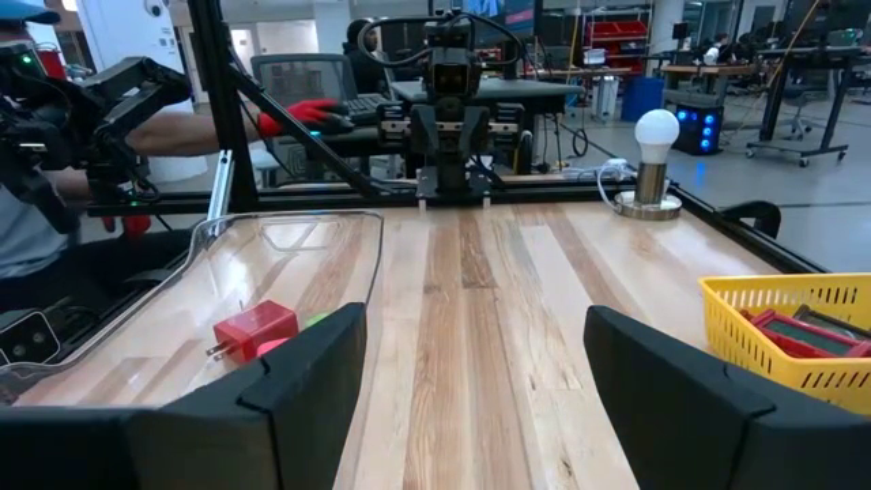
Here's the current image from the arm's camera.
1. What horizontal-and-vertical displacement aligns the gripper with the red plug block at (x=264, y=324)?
16.1 centimeters to the left, 14.1 centimeters down
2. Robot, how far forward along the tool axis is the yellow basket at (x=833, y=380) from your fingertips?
13.8 centimeters
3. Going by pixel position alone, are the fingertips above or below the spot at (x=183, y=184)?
below
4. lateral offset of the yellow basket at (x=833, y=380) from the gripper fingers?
24.4 centimeters to the right
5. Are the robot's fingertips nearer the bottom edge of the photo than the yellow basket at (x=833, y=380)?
no
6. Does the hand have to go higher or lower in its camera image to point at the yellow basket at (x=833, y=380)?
down
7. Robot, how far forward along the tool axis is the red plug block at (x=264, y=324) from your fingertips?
23.8 centimeters
